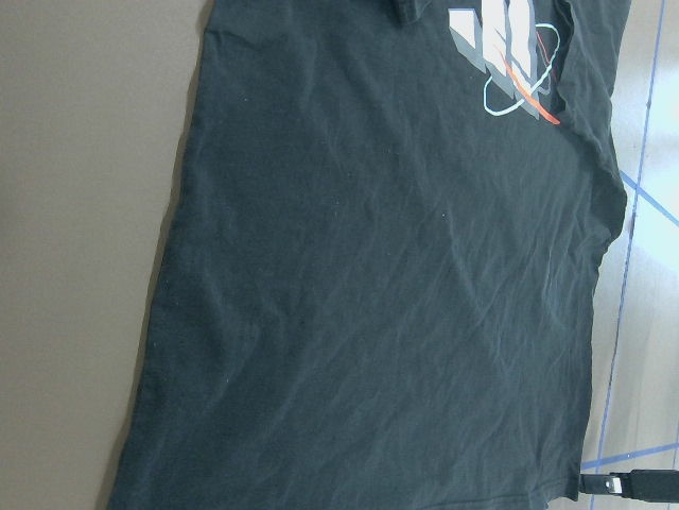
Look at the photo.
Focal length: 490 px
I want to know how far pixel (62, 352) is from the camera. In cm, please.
Around 23 centimetres

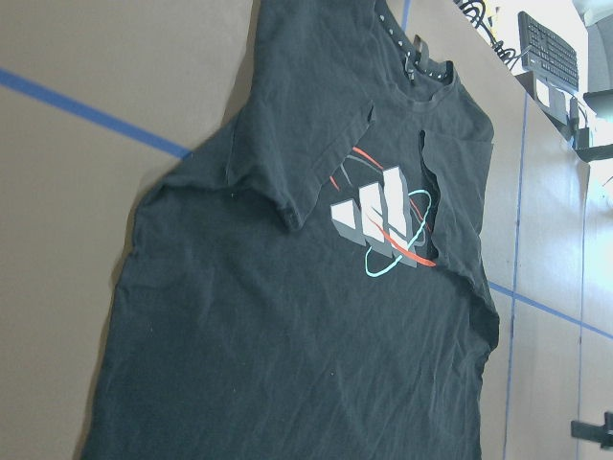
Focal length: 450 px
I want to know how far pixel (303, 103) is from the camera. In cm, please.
Around 43 centimetres

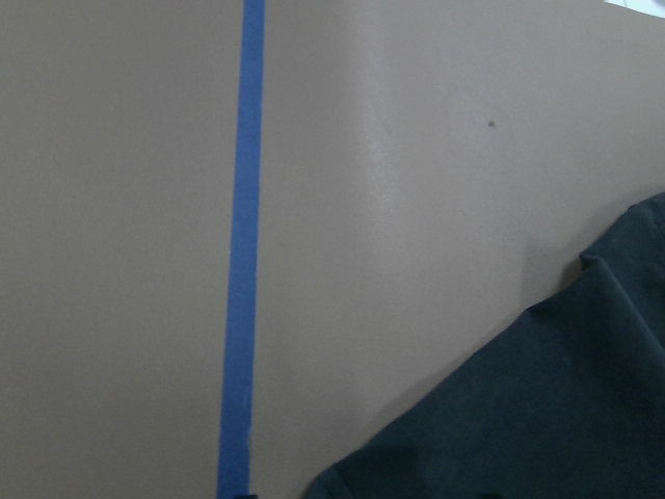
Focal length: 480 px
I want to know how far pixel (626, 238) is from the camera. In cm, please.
Around 23 centimetres

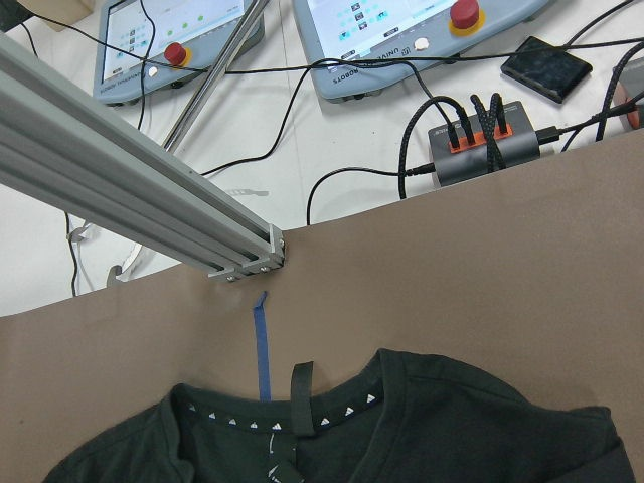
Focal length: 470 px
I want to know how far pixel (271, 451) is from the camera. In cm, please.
Around 35 centimetres

